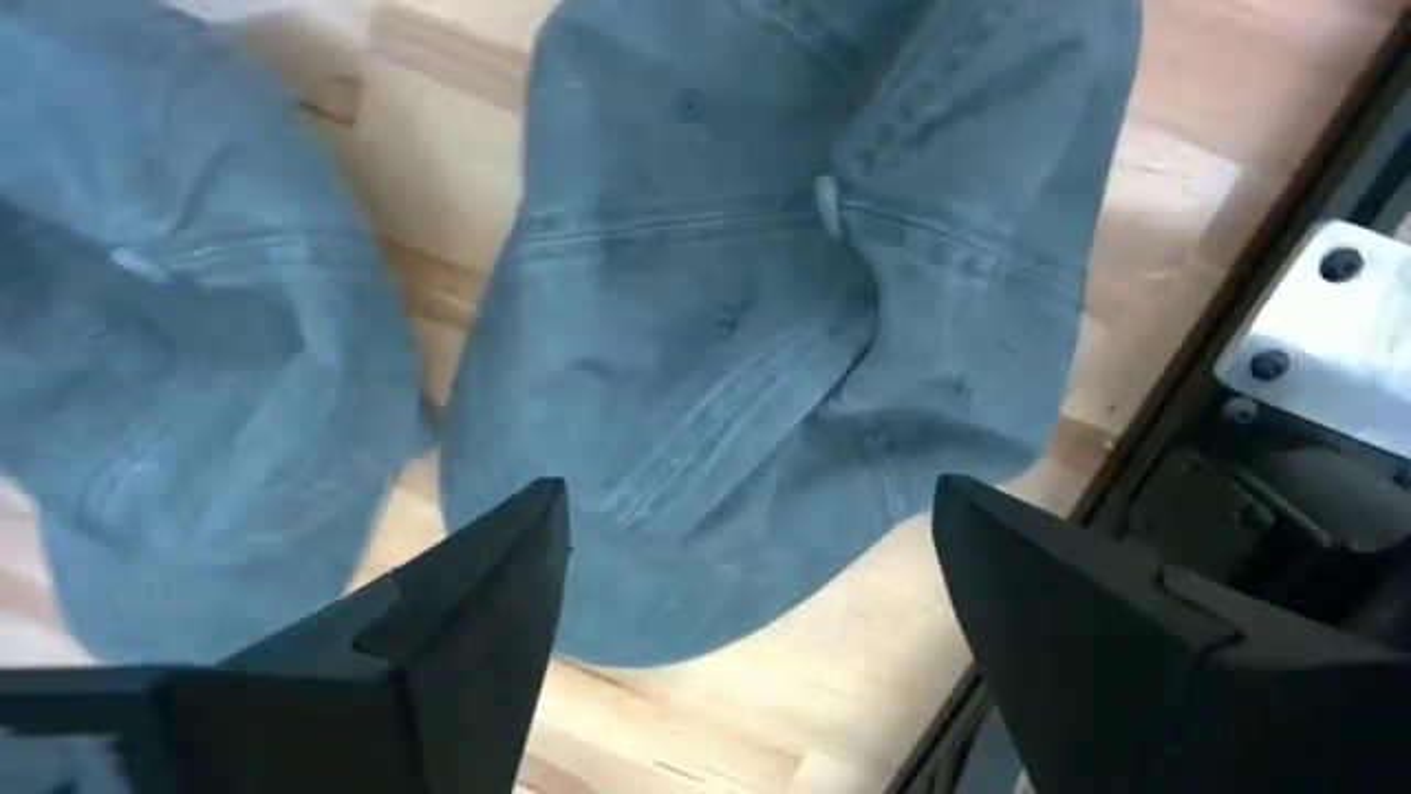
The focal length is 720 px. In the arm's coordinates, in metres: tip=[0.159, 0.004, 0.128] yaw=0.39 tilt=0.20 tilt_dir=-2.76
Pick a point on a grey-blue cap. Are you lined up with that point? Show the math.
Grey-blue cap: at (777, 331)
Spot straight below the gripper: (812, 329)
Gap right in the image: about -0.011 m
Gap up in the image: about -0.002 m
Image right, in the arm's axes = (cos(yaw), sin(yaw)) = (cos(0.39), sin(0.39)) = (0.925, 0.380)
Image up, in the arm's axes = (-sin(yaw), cos(yaw)) = (-0.380, 0.925)
Move = gap right * image right + gap up * image up = -0.011 * (0.925, 0.380) + (-0.002) * (-0.380, 0.925) = (-0.009, -0.006) m
Target = tip + move = (0.159, 0.004) + (-0.009, -0.006) = (0.150, -0.002) m
Length of the move = sqrt((-0.009)^2 + (-0.006)^2) = 0.011 m
Lined up (within 0.02 m)? 0.011 < 0.02, so yes
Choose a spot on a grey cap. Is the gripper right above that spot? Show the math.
Grey cap: at (212, 431)
Spot straight below the gripper: (812, 329)
Gap right in the image: about -0.207 m
Gap up in the image: about -0.044 m
Image right, in the arm's axes = (cos(yaw), sin(yaw)) = (cos(0.39), sin(0.39)) = (0.925, 0.380)
Image up, in the arm's axes = (-sin(yaw), cos(yaw)) = (-0.380, 0.925)
Move = gap right * image right + gap up * image up = -0.207 * (0.925, 0.380) + (-0.044) * (-0.380, 0.925) = (-0.175, -0.119) m
Target = tip + move = (0.159, 0.004) + (-0.175, -0.119) = (-0.016, -0.115) m
Length of the move = sqrt((-0.175)^2 + (-0.119)^2) = 0.212 m
Lined up (within 0.02 m)? 0.212 >= 0.02, so no
